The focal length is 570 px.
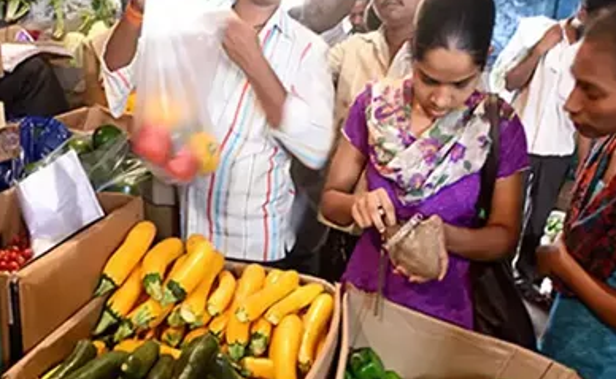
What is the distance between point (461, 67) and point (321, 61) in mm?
405

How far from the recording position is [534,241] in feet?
6.92

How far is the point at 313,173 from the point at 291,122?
0.30 m

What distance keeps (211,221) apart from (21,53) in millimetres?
1148

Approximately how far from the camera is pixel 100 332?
3.80ft

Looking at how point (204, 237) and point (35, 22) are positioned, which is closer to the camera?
point (204, 237)

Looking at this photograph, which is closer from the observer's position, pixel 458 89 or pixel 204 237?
pixel 458 89

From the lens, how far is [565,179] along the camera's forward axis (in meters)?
1.83

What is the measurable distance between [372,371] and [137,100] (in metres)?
0.76

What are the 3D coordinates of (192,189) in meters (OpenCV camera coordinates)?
(-0.29, 0.00, 1.41)

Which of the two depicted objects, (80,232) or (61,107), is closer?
(80,232)

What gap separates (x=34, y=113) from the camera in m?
2.12

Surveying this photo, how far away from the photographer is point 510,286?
128cm

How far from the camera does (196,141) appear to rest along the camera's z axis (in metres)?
1.24

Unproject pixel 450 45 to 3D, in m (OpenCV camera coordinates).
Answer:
(0.25, -0.26, 1.05)

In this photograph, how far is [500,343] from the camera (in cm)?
117

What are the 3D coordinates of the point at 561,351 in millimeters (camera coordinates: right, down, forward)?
(476, 306, 1177)

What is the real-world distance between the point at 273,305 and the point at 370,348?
0.74 feet

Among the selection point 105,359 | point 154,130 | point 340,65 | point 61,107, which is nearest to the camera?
point 105,359

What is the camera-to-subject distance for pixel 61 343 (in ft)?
3.50

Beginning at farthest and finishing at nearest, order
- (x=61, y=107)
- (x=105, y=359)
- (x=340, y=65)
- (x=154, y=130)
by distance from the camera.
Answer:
(x=61, y=107) > (x=340, y=65) > (x=154, y=130) > (x=105, y=359)

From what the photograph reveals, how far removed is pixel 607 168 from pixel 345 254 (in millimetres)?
808

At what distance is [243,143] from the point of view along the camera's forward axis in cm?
134
